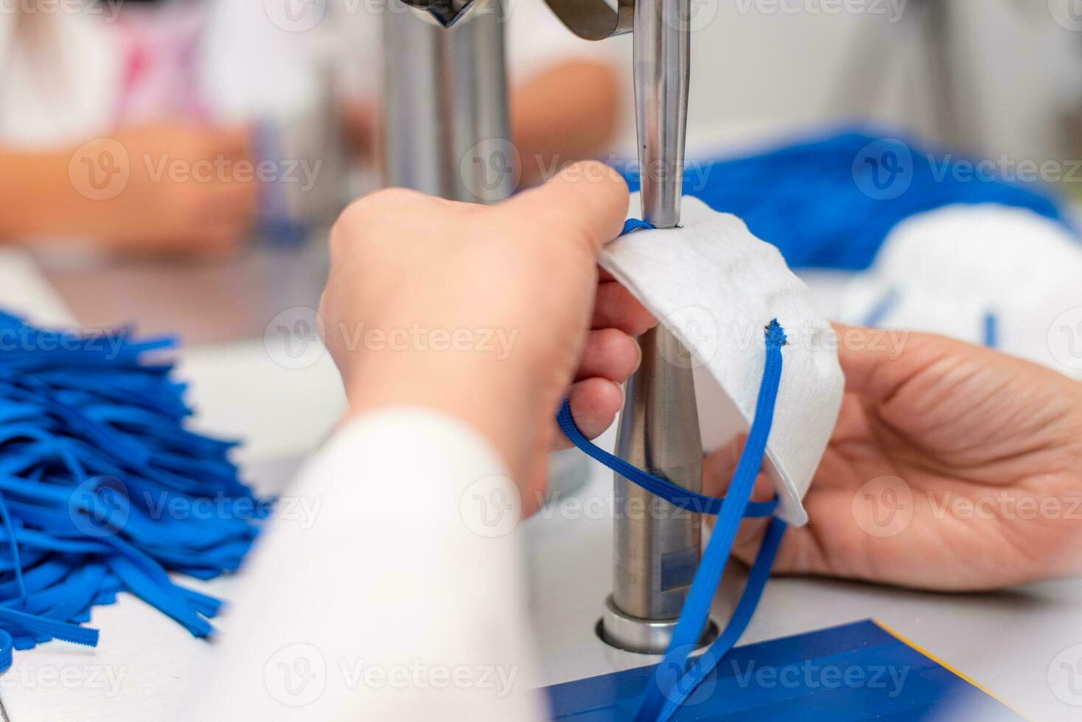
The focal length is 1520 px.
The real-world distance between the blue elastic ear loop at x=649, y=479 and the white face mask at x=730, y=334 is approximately 5.7 cm.
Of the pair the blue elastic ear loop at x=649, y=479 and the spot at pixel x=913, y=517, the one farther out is the spot at pixel x=913, y=517.
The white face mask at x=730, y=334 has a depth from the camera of 44.6 cm.
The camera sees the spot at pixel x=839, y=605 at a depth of 53.7 cm.
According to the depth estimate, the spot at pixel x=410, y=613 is 37.3 cm from the camera.
